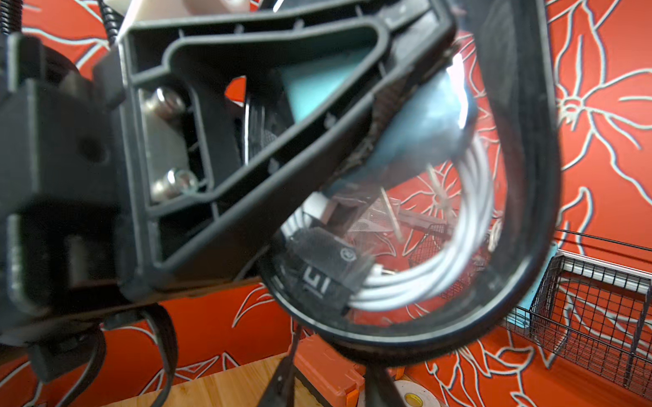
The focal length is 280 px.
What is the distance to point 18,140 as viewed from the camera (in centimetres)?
6.7

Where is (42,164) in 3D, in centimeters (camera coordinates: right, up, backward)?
(-6.6, 0.8, -6.6)

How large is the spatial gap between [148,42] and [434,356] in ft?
0.377

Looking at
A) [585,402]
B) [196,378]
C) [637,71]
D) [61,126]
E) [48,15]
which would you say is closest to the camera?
[61,126]

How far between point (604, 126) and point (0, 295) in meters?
0.724

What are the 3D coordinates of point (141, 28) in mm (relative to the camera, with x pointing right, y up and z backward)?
(-53, 46, -81)

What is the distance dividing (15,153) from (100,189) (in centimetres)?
1.7

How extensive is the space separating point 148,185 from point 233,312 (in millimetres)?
700

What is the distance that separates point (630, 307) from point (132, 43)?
0.697 meters

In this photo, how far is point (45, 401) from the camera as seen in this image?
50.1 centimetres

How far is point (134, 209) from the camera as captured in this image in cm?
7.5

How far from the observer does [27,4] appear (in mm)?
410

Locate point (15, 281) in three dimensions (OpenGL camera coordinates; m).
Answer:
(-0.071, -0.017, -0.064)

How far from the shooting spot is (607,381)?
18.54 inches

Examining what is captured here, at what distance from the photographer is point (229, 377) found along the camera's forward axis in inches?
24.55

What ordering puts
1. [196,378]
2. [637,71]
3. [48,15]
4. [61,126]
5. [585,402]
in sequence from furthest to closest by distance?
[196,378] > [585,402] > [637,71] > [48,15] > [61,126]

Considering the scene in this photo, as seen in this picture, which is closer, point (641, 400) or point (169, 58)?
point (169, 58)

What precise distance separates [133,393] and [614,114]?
1.047m

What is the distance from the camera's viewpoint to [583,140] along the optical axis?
50.6cm

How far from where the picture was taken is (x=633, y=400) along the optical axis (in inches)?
17.45

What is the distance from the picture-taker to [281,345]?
31.35 inches

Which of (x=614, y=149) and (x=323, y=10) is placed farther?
(x=614, y=149)

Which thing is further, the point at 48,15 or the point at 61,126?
the point at 48,15
